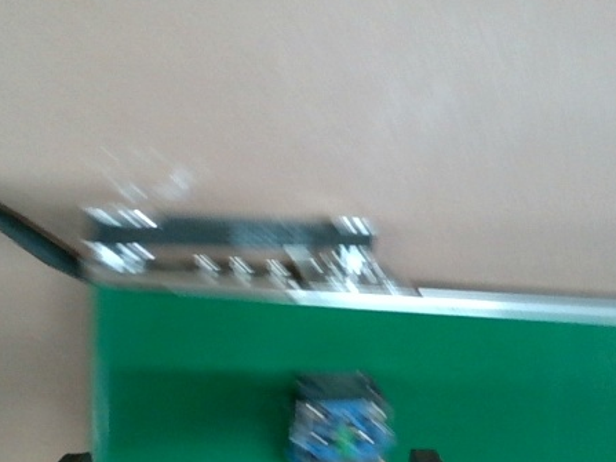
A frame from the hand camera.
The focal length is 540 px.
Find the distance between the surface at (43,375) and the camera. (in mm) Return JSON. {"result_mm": 270}
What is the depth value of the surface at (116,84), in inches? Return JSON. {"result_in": 9.9}
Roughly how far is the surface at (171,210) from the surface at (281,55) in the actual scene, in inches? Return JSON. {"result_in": 3.6}
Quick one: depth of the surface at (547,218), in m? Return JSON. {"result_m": 0.299}
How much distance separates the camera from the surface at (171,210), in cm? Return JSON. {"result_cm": 26.6}
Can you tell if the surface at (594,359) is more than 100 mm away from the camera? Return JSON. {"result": true}
